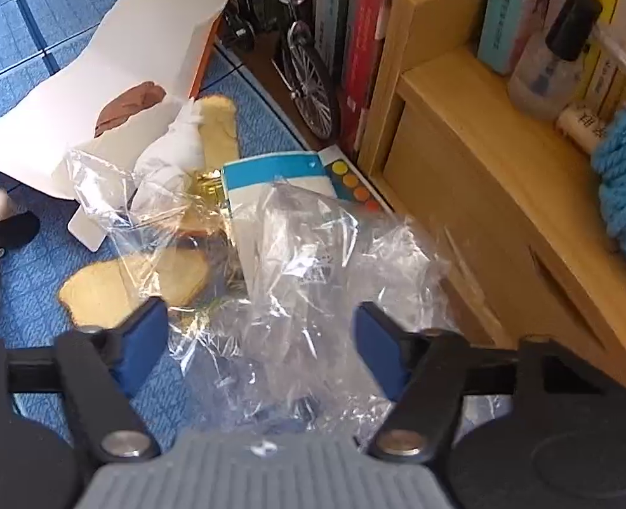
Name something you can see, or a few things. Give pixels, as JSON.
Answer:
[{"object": "teal-and-white card", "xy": [284, 183]}]

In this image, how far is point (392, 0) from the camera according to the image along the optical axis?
0.558 ft

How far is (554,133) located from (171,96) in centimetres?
22.2

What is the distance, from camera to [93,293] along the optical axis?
8.63 inches

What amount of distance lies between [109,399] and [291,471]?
3.1 cm

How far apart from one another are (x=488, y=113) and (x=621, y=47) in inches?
2.59

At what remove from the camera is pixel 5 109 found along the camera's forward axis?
10.70 inches

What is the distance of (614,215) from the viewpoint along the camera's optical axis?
149 mm

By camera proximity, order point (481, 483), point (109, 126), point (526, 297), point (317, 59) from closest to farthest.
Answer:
point (481, 483)
point (526, 297)
point (317, 59)
point (109, 126)

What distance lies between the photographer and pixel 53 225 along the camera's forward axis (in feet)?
0.792

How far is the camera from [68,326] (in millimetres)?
221

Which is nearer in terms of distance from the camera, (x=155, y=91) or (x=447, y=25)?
(x=447, y=25)

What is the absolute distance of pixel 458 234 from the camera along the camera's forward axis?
0.224 meters

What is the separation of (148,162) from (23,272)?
9.9 centimetres

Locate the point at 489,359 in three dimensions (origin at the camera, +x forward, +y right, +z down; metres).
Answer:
(0.085, 0.034, 0.021)

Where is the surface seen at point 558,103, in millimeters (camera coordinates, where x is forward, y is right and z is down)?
(175, 106, -60)

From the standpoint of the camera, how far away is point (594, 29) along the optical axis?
146mm

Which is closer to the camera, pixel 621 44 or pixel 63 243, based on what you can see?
pixel 621 44
